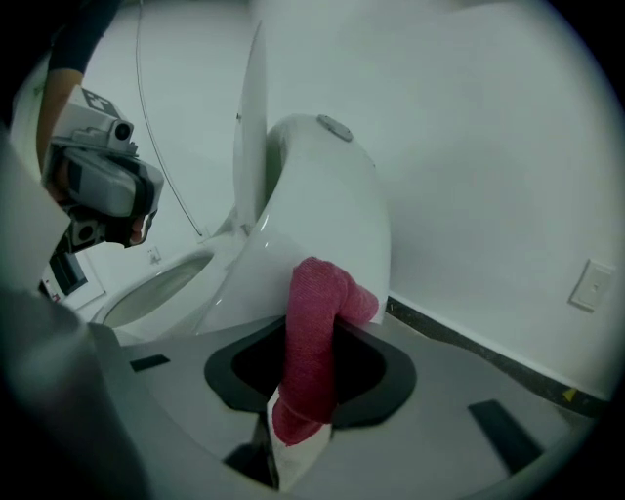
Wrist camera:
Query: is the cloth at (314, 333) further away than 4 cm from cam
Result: yes
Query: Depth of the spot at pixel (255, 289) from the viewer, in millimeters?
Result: Roughly 109 mm.
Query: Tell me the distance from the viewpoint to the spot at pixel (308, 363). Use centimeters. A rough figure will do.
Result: I'd estimate 8 cm.
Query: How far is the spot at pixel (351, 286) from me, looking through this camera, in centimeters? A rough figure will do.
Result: Somewhere near 10 cm.
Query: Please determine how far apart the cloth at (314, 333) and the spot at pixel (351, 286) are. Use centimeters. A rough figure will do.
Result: It's about 4 cm.
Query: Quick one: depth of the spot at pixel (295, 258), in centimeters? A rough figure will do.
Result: Looks like 12 cm.
